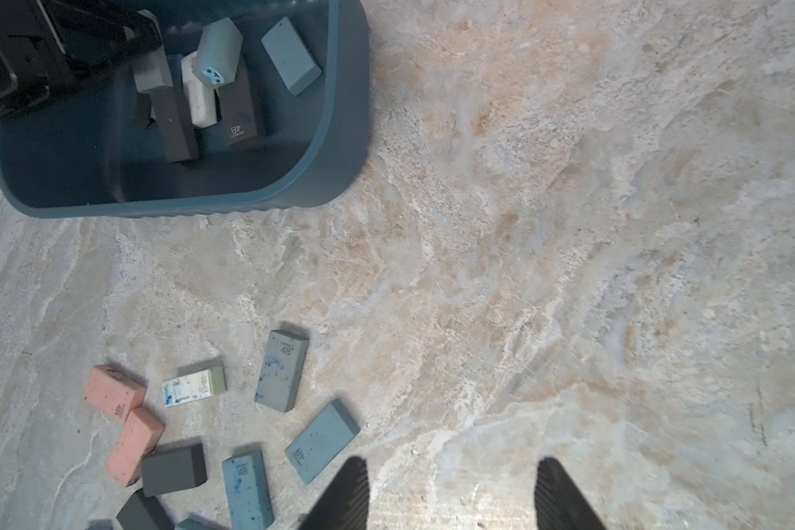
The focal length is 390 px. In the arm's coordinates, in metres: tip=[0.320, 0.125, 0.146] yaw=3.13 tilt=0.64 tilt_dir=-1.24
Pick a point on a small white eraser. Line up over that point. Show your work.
Small white eraser: pixel (201, 384)
Spot straight below the gripper: (512, 386)
Offset right in the picture: about -0.205 m
Offset up in the picture: about -0.007 m
Picture right, in the arm's axes = (cos(yaw), sin(yaw)) = (cos(3.13), sin(3.13)) = (-1.000, 0.012)
Picture up, in the arm's axes = (-sin(yaw), cos(yaw)) = (-0.012, -1.000)
Move = offset right * picture right + offset up * picture up = -0.205 * (-1.000, 0.012) + (-0.007) * (-0.012, -1.000) = (0.205, 0.005) m
New position = tip + move = (0.320, 0.125) + (0.205, 0.005) = (0.525, 0.130) m
Length of the move = sqrt(0.205^2 + 0.005^2) = 0.205 m
Lined up already (within 0.02 m)? 0.205 >= 0.02, so no
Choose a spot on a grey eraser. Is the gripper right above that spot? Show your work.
Grey eraser: pixel (285, 349)
Spot straight below the gripper: (512, 386)
Offset right in the picture: about -0.142 m
Offset up in the picture: about 0.016 m
Picture right, in the arm's axes = (cos(yaw), sin(yaw)) = (cos(3.13), sin(3.13)) = (-1.000, 0.012)
Picture up, in the arm's axes = (-sin(yaw), cos(yaw)) = (-0.012, -1.000)
Move = offset right * picture right + offset up * picture up = -0.142 * (-1.000, 0.012) + 0.016 * (-0.012, -1.000) = (0.142, -0.018) m
New position = tip + move = (0.320, 0.125) + (0.142, -0.018) = (0.462, 0.107) m
Length of the move = sqrt(0.142^2 + (-0.018)^2) = 0.143 m
Lined up (within 0.02 m)? 0.143 >= 0.02, so no
